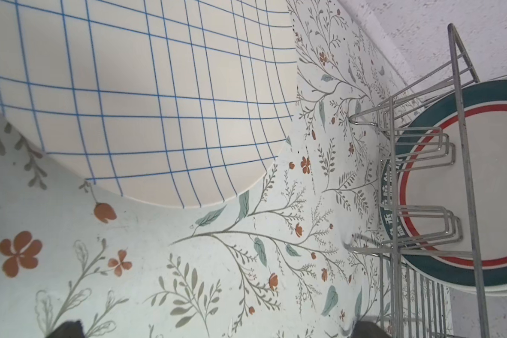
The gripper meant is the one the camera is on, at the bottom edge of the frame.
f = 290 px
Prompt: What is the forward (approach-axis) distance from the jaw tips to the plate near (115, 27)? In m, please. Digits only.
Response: 0.113

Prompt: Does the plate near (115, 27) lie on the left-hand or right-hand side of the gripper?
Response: left

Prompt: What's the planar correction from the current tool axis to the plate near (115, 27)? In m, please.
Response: left: 0.059, up: 0.083

